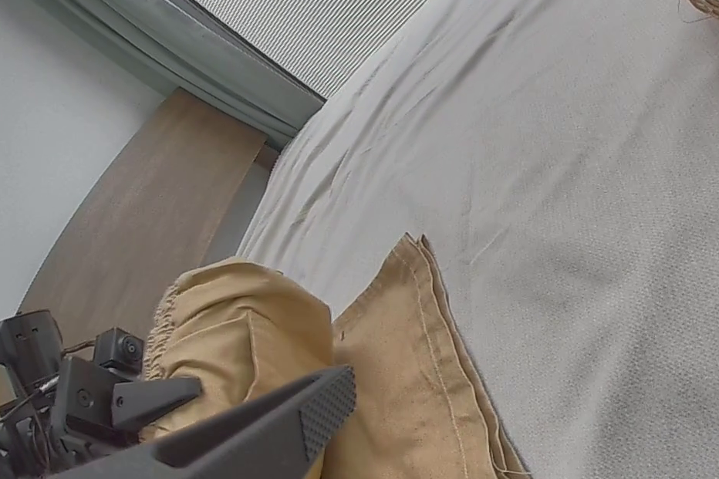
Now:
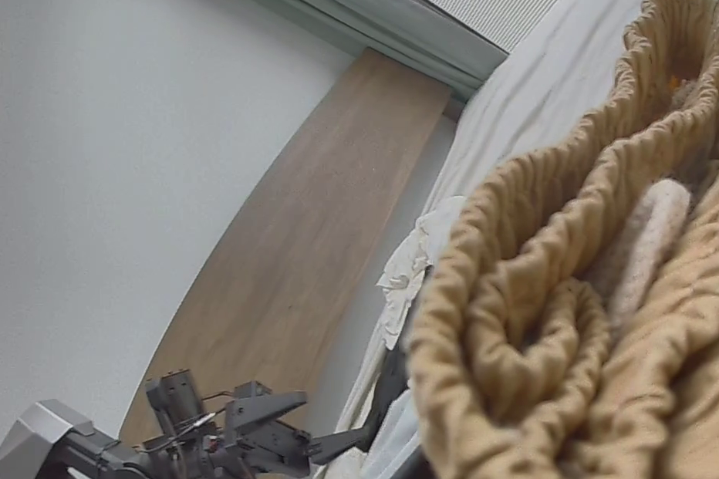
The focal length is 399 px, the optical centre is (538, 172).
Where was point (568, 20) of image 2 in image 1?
[375, 79]
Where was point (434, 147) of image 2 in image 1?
[243, 200]
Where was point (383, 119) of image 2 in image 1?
[190, 169]
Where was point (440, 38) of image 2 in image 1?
[254, 83]
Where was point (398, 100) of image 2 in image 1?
[207, 148]
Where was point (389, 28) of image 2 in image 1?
[203, 70]
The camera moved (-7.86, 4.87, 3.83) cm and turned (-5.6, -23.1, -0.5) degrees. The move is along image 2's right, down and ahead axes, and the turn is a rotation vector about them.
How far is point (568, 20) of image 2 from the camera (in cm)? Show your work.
In image 1: (375, 79)
Lens distortion: too large to triangulate
Depth ≈ 92.7 cm
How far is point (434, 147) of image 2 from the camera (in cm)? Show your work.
In image 1: (243, 200)
Lens distortion: too large to triangulate
Depth ≈ 141.1 cm
